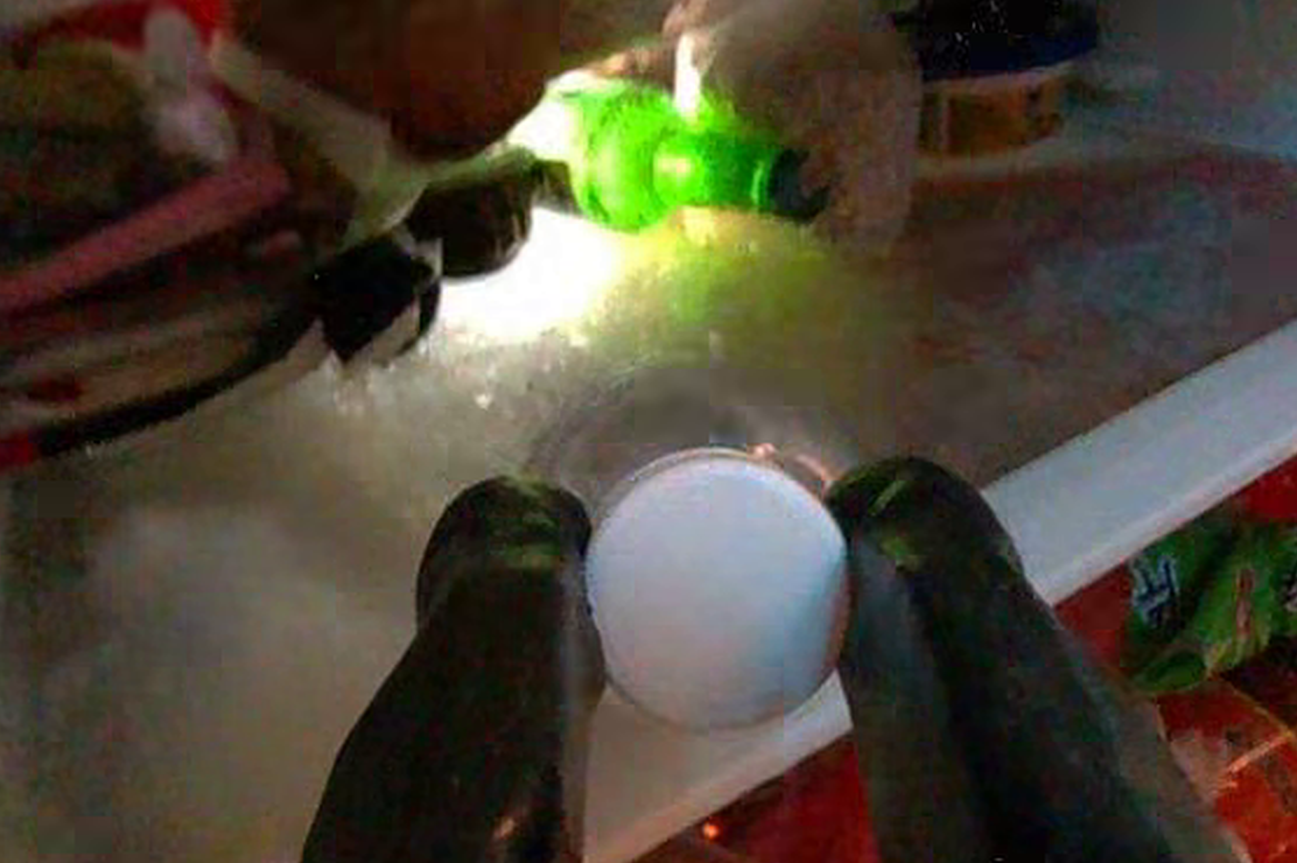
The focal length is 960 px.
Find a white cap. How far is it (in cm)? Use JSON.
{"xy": [717, 584], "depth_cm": 9.2}
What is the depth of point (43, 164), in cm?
28.4
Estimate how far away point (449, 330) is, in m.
0.37
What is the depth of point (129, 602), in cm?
25.8
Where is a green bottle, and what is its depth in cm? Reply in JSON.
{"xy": [670, 155], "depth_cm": 40.9}
